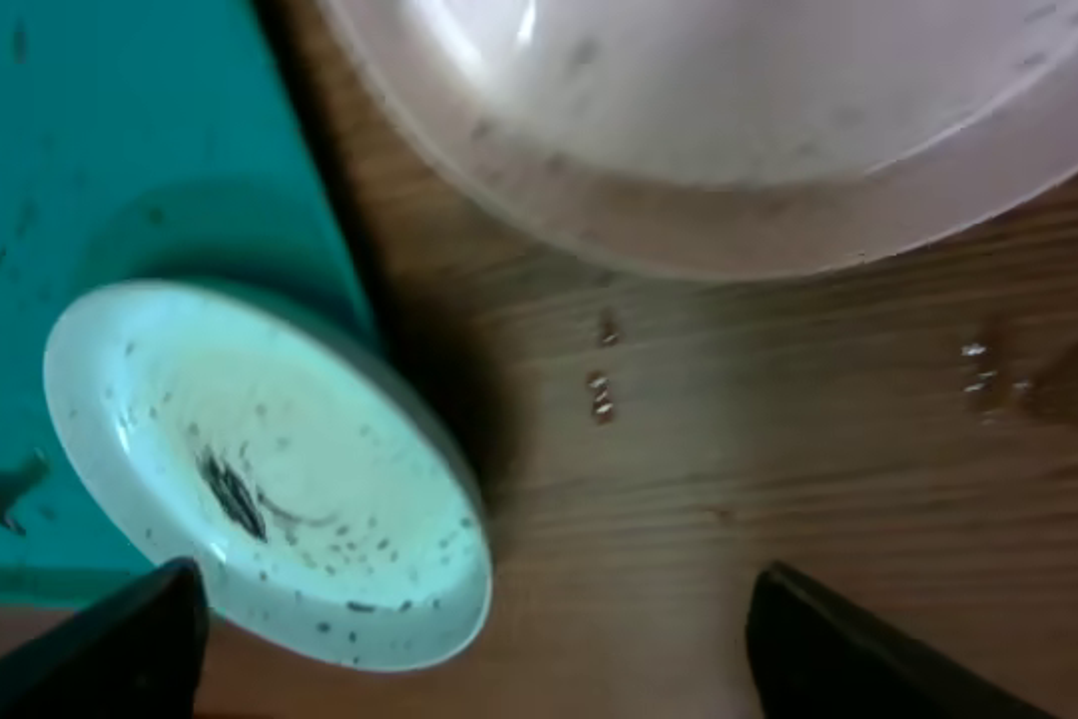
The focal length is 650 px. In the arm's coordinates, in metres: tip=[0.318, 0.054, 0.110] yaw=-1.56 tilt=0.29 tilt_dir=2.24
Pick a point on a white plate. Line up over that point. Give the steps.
White plate: at (266, 458)
Going straight down, the gripper lands at: (569, 254)
Offset right in the picture ≈ -0.115 m
Offset up in the picture ≈ -0.103 m
Picture right, in the arm's axes = (cos(yaw), sin(yaw)) = (cos(-1.56), sin(-1.56)) = (0.011, -1.000)
Picture up, in the arm's axes = (-sin(yaw), cos(yaw)) = (1.000, 0.011)
Move = offset right * picture right + offset up * picture up = -0.115 * (0.011, -1.000) + (-0.103) * (1.000, 0.011) = (-0.104, 0.114) m
Goal = tip + move = (0.318, 0.054) + (-0.104, 0.114) = (0.214, 0.168) m
Length of the move = sqrt((-0.104)^2 + 0.114^2) = 0.154 m
Already lined up (within 0.02 m)? 0.154 >= 0.02, so no
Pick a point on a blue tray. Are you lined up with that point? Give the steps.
Blue tray: at (74, 152)
Going straight down, the gripper lands at: (569, 254)
Offset right in the picture ≈ -0.164 m
Offset up in the picture ≈ 0.018 m
Picture right, in the arm's axes = (cos(yaw), sin(yaw)) = (cos(-1.56), sin(-1.56)) = (0.011, -1.000)
Picture up, in the arm's axes = (-sin(yaw), cos(yaw)) = (1.000, 0.011)
Move = offset right * picture right + offset up * picture up = -0.164 * (0.011, -1.000) + 0.018 * (1.000, 0.011) = (0.016, 0.164) m
Goal = tip + move = (0.318, 0.054) + (0.016, 0.164) = (0.334, 0.218) m
Length of the move = sqrt(0.016^2 + 0.164^2) = 0.165 m
Lined up (within 0.02 m)? 0.165 >= 0.02, so no
